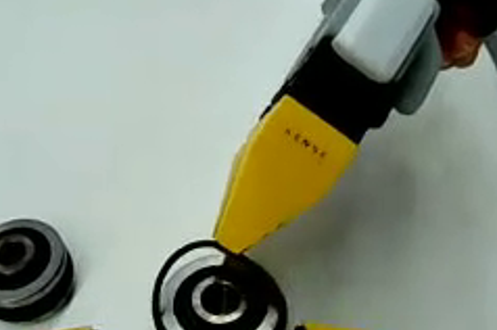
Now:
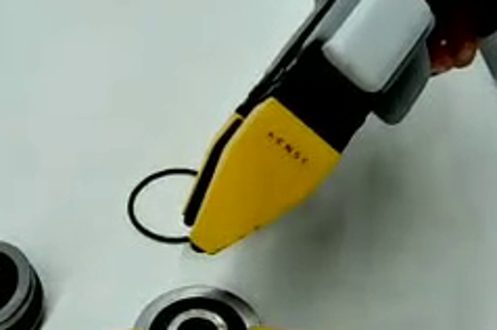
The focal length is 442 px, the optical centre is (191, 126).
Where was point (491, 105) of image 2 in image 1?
[496, 97]
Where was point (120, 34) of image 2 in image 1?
[138, 30]
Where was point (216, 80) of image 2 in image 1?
[231, 72]
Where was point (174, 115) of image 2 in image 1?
[193, 105]
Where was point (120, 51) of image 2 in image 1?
[139, 46]
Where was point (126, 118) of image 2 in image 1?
[147, 107]
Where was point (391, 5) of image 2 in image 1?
out of view
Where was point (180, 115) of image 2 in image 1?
[199, 105]
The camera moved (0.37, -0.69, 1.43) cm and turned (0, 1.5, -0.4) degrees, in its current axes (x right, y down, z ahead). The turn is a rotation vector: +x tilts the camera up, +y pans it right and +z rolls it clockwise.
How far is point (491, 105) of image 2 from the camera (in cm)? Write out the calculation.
Same point in image 1: (496, 97)
Lens distortion: too large to triangulate
Depth by eye ≈ 24.9 cm
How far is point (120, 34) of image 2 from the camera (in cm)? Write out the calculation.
Same point in image 1: (138, 30)
Lens distortion: small
Without the rotation = (138, 30) rotated by (0, -1.5, 0.4) degrees = (127, 29)
Shift in x = 127 - 120 = 7 px, too small to triangulate
Depth by eye ≈ 34.3 cm
